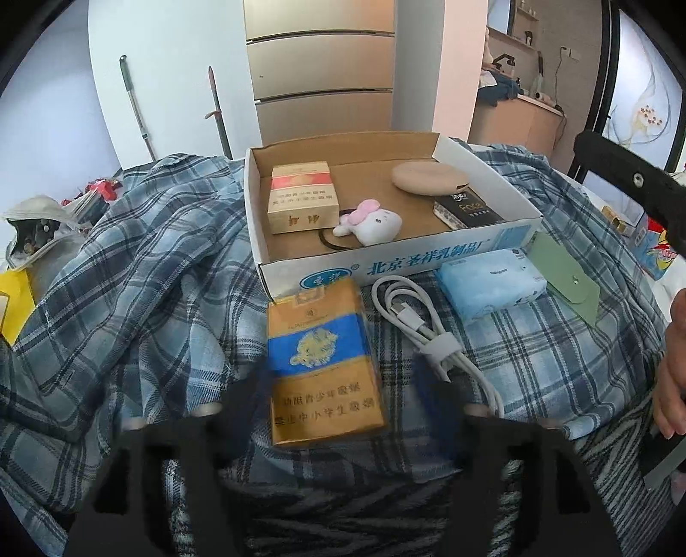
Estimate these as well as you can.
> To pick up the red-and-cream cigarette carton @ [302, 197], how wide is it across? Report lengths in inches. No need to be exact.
2
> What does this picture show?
An open cardboard box holding a few small items sits on a plaid cloth, with a gold and blue pack, a coiled cable and other small things around it.
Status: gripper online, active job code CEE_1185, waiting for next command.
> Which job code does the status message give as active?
The active job code is CEE_1185.
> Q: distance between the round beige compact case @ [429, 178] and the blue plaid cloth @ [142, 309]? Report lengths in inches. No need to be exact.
10
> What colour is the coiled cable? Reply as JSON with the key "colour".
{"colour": "white"}
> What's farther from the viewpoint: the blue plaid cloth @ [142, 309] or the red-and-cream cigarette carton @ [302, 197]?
red-and-cream cigarette carton
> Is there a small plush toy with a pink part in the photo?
Yes, there is.
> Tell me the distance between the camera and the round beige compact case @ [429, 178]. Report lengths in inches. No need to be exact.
9
